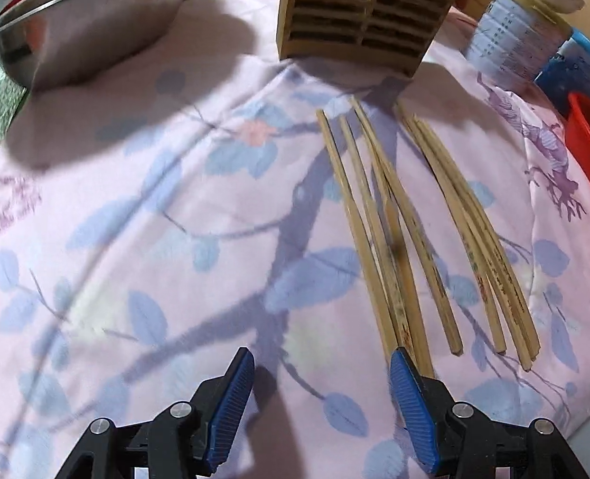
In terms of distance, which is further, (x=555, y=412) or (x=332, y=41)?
(x=332, y=41)

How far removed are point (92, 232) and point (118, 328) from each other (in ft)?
0.204

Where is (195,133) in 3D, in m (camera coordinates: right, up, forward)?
(-0.068, 0.073, 0.183)

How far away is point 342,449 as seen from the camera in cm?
10.7

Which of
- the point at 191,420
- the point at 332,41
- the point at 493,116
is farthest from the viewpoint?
the point at 493,116

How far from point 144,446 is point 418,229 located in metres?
0.175

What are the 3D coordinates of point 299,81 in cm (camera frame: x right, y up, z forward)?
(0.1, 13.4, 22.1)

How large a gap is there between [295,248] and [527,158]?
11.18 inches

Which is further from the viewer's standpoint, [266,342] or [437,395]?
[266,342]

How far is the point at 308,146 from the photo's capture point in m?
0.188

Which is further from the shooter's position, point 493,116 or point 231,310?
point 493,116

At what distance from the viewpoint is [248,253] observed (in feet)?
0.487

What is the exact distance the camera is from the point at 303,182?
0.568ft

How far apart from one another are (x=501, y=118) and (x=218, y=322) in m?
0.361

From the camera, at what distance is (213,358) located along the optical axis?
4.83 inches

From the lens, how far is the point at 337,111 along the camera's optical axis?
20.9cm

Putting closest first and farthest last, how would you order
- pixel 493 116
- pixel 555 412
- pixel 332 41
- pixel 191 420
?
1. pixel 191 420
2. pixel 555 412
3. pixel 332 41
4. pixel 493 116

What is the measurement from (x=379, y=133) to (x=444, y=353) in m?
0.159

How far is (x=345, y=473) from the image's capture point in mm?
100

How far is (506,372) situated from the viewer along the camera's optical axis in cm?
13.0

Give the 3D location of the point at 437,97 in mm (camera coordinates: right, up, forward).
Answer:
(138, 150, 247)

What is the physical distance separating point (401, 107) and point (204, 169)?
173 mm

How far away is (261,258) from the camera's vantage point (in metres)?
0.148
